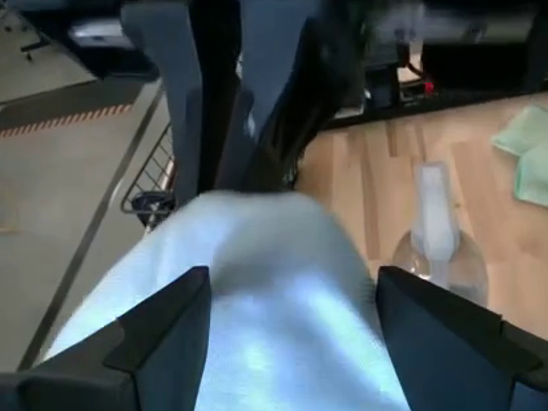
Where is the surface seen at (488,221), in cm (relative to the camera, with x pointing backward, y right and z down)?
(-54.8, 26.8, 2.0)

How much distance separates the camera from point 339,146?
2.388ft

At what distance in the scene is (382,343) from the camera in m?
0.11

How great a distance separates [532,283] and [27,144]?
10.706 feet

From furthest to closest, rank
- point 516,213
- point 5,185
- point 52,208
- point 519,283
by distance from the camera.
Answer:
point 5,185 → point 52,208 → point 516,213 → point 519,283

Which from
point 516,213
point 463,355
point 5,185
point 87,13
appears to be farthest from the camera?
point 5,185

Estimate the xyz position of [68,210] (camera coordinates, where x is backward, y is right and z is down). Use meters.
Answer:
(-2.298, -1.122, 0.029)

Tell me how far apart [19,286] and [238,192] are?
88.97 inches

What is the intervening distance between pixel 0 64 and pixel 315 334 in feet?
17.20

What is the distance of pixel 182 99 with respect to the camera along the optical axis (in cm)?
14.2

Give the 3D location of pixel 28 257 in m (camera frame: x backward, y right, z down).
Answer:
(-2.130, -1.250, 0.264)

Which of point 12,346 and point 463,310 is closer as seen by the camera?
point 463,310

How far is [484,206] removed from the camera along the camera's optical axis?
56.5cm

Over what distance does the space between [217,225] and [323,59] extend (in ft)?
0.20

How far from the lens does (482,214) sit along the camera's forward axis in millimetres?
559

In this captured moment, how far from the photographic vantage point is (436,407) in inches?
3.13

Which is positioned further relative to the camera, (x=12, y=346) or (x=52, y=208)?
(x=52, y=208)

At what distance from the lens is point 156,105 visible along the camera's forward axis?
110.20 inches

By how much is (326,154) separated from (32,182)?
2.47 m

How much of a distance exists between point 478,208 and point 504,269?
0.10 m

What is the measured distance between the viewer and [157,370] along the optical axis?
6.6 cm

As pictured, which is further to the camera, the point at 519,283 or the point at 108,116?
the point at 108,116

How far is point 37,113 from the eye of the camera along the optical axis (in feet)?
10.72
